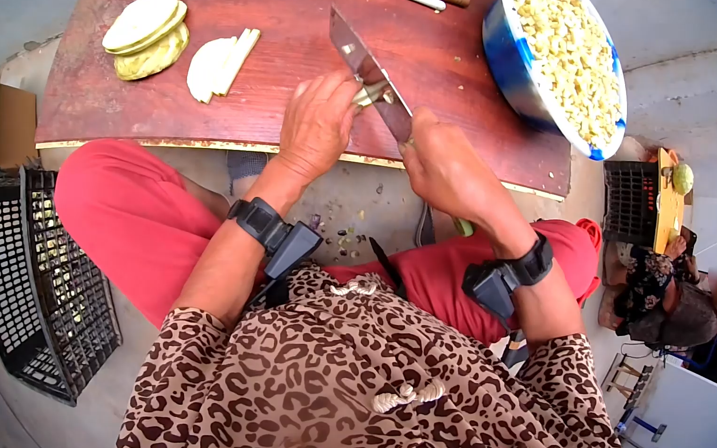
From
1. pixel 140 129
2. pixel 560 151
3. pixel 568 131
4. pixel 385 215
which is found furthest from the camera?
pixel 385 215

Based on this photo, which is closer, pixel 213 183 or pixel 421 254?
pixel 421 254

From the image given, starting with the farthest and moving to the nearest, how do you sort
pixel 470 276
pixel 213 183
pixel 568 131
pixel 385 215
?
pixel 385 215 > pixel 213 183 > pixel 568 131 > pixel 470 276

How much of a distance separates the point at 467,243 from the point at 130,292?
1.424ft

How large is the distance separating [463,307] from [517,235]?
16.4 cm

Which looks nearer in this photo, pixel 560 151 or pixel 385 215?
pixel 560 151

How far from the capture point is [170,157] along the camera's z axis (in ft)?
1.746

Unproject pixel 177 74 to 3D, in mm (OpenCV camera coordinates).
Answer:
(-231, -194, 283)

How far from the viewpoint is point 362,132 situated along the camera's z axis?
43.0cm

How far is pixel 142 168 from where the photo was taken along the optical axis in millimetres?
237

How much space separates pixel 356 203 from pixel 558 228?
1.446 feet

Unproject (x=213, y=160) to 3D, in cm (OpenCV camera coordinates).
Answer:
(-31.7, -13.9, 57.0)

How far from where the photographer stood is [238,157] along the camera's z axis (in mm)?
541

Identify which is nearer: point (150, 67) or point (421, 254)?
point (150, 67)

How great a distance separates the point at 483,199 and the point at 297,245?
0.192m

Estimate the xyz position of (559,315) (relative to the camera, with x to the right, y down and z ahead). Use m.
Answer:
(0.212, 0.096, 0.239)

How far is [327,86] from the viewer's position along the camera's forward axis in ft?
0.941

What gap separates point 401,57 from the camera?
0.359m

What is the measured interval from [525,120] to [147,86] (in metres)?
0.590

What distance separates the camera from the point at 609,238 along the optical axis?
94.5 cm

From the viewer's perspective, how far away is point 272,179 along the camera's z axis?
298 mm

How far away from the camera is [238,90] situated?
1.022 ft

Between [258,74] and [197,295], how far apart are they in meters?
0.271
